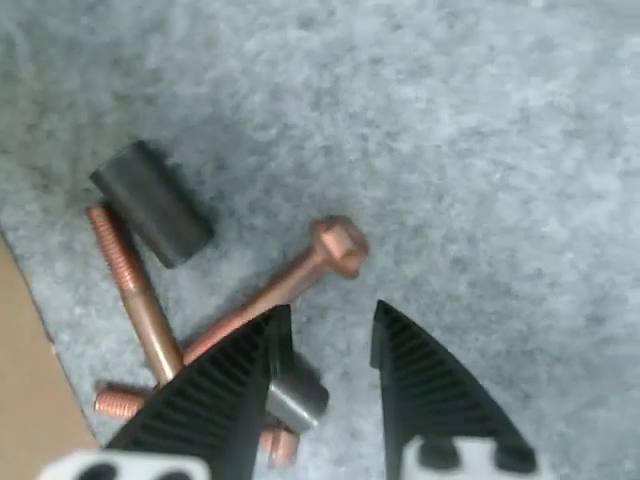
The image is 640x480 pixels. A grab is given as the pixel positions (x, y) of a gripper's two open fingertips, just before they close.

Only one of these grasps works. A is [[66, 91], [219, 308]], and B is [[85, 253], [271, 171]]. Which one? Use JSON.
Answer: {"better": "A", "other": "blocked"}

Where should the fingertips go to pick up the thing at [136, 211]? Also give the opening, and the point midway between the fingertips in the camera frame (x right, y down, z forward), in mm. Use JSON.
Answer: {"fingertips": [[100, 95], [227, 287]], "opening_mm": 67, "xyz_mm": [-45, -13, 136]}

